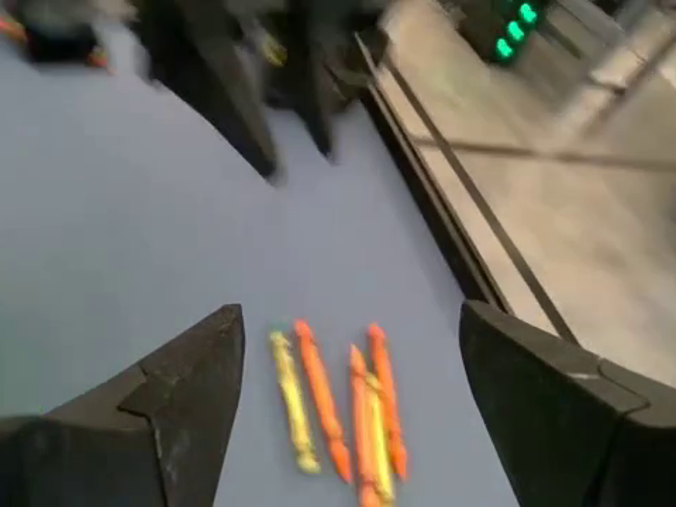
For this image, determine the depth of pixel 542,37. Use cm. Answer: 314.1 cm
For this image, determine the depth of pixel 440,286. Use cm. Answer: 36.2 cm
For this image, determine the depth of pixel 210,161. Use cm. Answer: 35.7 cm
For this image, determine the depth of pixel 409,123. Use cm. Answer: 221.7 cm
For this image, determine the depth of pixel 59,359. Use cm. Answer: 22.4 cm
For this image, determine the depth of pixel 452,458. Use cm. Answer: 27.4 cm
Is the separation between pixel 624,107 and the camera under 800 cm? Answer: yes
